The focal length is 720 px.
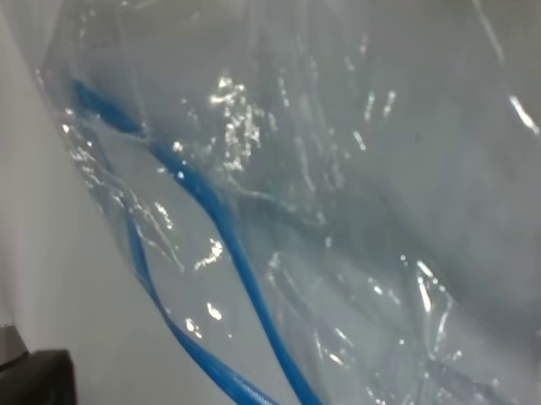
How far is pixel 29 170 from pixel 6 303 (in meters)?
0.14

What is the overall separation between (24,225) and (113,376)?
162 millimetres

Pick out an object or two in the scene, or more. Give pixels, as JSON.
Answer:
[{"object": "crinkly bag", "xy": [397, 162]}]

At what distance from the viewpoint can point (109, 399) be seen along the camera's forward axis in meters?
0.40

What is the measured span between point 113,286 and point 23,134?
16.1 centimetres

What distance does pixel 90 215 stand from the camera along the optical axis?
39.4 centimetres

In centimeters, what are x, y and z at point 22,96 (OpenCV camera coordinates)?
(-16.0, -6.8, 47.8)

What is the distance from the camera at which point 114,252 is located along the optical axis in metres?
0.37

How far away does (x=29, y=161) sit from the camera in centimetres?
48.1

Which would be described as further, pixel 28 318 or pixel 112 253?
pixel 28 318

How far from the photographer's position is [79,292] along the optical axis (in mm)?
423

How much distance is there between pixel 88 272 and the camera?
0.41m

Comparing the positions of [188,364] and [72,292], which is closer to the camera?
[188,364]

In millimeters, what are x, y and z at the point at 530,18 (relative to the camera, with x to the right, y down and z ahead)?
(55, -39, 152)

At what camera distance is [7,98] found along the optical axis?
50.7 centimetres

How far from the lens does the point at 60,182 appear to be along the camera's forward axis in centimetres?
43.0

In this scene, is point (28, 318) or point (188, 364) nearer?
point (188, 364)

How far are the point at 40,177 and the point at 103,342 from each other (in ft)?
0.41
